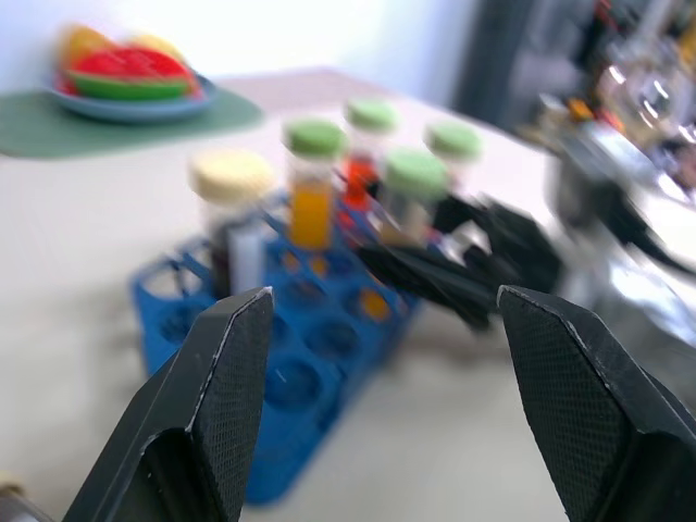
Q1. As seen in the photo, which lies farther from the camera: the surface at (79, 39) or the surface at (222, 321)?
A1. surface at (79, 39)

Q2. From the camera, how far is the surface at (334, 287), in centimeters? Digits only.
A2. 26.1

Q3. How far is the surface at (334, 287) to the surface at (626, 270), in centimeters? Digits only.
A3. 16.5

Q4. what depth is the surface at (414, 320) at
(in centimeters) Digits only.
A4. 31.2

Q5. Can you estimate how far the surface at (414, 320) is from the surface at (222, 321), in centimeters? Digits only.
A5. 24.6

